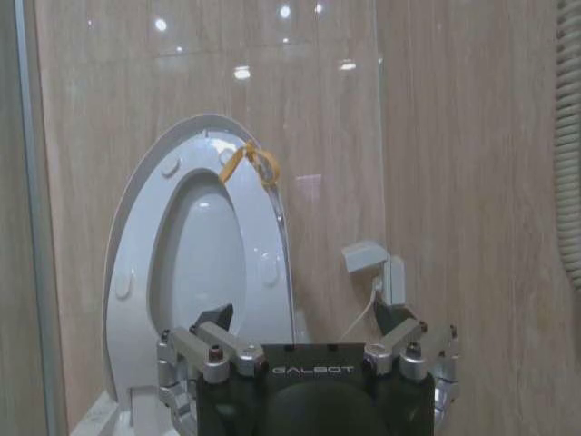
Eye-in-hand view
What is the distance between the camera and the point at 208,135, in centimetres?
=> About 65.1 centimetres
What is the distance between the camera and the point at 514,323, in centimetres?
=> About 38.9 centimetres
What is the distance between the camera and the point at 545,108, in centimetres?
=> About 33.2 centimetres
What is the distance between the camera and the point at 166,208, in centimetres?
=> About 61.5 centimetres
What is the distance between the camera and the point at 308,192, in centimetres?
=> About 92.5 centimetres
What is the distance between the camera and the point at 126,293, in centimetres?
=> About 57.0 centimetres
